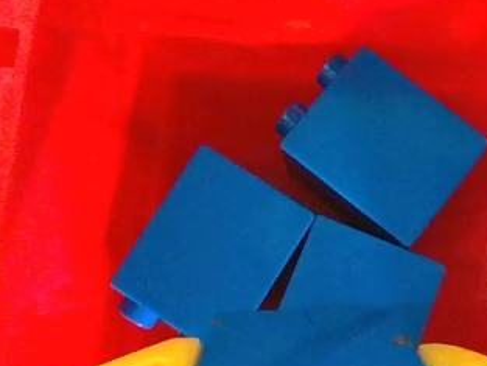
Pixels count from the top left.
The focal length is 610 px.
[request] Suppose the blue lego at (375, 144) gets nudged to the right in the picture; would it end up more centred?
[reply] No
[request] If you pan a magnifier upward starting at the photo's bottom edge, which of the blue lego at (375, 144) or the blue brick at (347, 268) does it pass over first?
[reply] The blue brick
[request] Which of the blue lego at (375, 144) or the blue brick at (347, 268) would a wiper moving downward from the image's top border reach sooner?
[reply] The blue lego
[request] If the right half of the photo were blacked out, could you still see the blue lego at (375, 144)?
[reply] No
